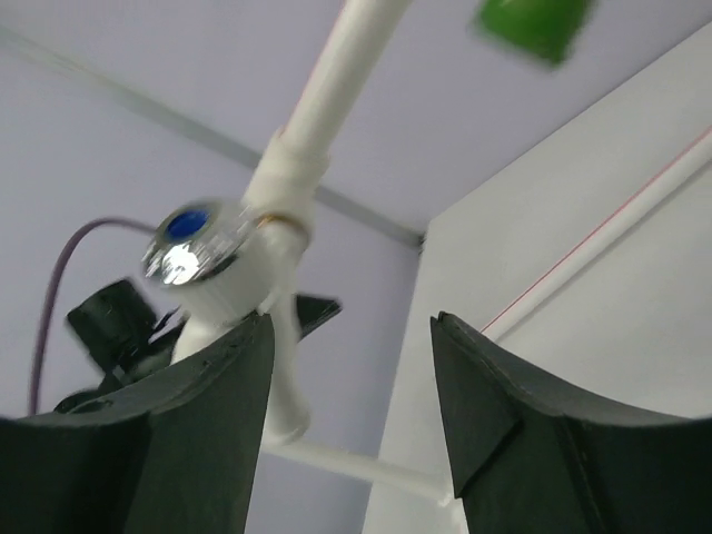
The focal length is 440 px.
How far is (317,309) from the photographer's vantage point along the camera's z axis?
43.0 cm

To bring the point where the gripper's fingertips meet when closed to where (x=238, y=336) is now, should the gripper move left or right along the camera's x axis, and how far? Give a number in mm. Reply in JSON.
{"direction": "left", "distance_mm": 30}

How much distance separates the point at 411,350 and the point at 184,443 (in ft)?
2.571

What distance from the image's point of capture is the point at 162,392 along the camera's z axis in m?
0.080

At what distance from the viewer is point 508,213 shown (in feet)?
2.352

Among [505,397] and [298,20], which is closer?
[505,397]

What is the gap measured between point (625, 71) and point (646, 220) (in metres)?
0.256

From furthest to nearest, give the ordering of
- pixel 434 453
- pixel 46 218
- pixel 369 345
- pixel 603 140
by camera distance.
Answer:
pixel 369 345 → pixel 46 218 → pixel 434 453 → pixel 603 140

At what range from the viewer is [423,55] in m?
0.641

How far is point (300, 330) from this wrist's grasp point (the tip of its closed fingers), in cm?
28.0

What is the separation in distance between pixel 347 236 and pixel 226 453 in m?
0.922

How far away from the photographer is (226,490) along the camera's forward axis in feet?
0.312

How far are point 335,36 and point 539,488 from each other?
19.4 cm

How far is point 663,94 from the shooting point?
0.517 m

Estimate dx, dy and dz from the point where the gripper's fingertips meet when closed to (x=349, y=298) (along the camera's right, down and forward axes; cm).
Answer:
(-1.5, 4.0, 81.5)

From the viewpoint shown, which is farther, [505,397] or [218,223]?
[218,223]

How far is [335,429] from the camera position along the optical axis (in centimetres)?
86.1

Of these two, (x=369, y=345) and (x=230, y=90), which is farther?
(x=369, y=345)

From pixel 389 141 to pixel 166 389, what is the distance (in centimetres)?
78.8

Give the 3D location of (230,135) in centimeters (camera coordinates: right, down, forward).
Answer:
(-26.6, -28.9, 91.0)

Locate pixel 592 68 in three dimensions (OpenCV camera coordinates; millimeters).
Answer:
(325, -282, 594)

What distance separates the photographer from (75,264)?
0.739 metres

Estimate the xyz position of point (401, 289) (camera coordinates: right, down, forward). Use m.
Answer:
(0.104, 0.040, 1.034)

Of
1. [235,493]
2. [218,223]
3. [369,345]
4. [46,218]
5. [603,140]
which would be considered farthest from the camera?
[369,345]

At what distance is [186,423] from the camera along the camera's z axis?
7.3cm

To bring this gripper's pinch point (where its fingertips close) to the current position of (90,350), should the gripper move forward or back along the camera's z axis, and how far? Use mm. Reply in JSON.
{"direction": "forward", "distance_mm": 252}

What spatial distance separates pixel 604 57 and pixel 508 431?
2.179 ft
